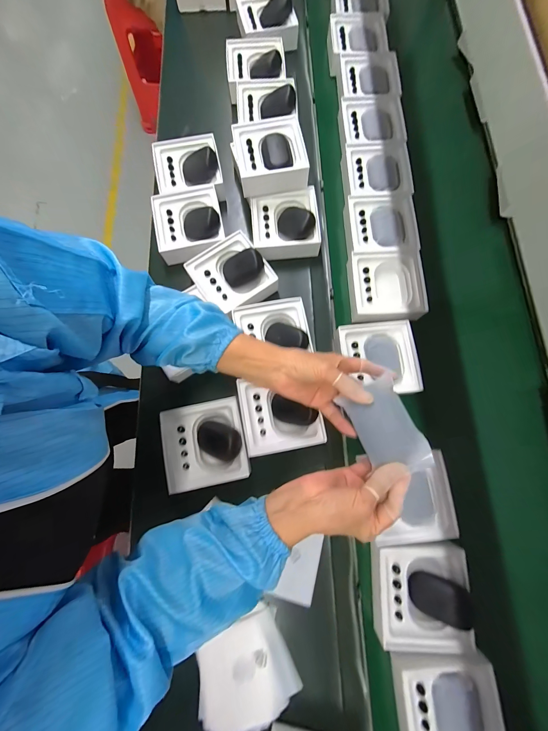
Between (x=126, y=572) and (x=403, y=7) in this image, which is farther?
(x=403, y=7)

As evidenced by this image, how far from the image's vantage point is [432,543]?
17.05 inches

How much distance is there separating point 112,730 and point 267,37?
46.37 inches

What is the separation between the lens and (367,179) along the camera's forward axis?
598 mm

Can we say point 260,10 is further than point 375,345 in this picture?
Yes

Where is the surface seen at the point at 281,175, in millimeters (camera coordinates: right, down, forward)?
(14, -369, 528)

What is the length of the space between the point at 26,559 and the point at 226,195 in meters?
0.683

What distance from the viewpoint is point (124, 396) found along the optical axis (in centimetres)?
50.9

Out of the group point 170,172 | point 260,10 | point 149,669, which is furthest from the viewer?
point 260,10

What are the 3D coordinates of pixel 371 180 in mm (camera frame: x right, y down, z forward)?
(215, -407, 596)

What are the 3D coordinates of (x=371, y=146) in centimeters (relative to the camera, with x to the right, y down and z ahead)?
(21.9, -49.2, 61.1)

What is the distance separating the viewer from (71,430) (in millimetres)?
226

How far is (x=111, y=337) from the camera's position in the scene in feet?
0.982

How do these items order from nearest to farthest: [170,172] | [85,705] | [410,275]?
[85,705] < [410,275] < [170,172]

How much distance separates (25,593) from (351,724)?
0.544 m

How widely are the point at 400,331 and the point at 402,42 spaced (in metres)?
1.031

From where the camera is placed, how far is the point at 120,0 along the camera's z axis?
1.141m

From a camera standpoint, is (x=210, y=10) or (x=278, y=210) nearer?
(x=278, y=210)

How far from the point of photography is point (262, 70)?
2.079 feet

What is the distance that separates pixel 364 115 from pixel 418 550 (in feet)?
2.947

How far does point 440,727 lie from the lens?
15.67 inches

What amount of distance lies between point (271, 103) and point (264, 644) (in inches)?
41.95

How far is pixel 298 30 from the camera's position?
695 millimetres
